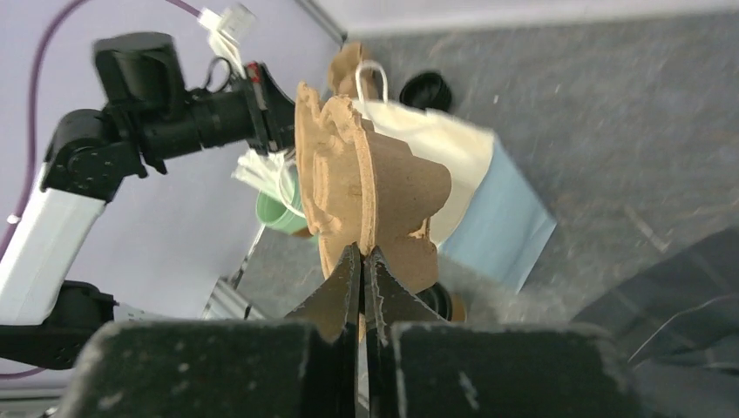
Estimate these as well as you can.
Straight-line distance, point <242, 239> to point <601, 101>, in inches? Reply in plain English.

Point <242, 239> and point <601, 101> sit about 33.1 in from each other.

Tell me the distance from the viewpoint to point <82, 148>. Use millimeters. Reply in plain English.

The camera is separated from point <82, 148> by 342 mm.

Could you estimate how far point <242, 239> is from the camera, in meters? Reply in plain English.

The range from the camera to point <242, 239> is 0.994 m.

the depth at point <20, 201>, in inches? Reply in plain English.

The range from the camera to point <20, 201> is 25.9 in.

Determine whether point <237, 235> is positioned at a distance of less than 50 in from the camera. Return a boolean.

true

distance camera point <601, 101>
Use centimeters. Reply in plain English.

From the viewpoint of this photo, point <601, 101> is 54.5 cm away.

